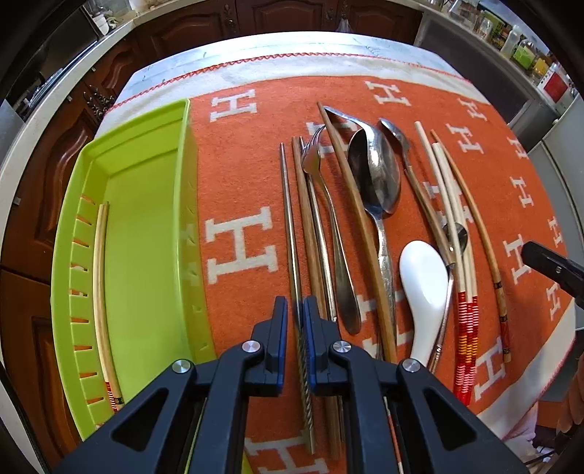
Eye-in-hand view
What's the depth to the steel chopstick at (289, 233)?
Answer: 144 millimetres
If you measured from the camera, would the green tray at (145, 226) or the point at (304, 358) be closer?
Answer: the point at (304, 358)
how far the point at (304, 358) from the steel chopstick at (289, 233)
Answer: 79 millimetres
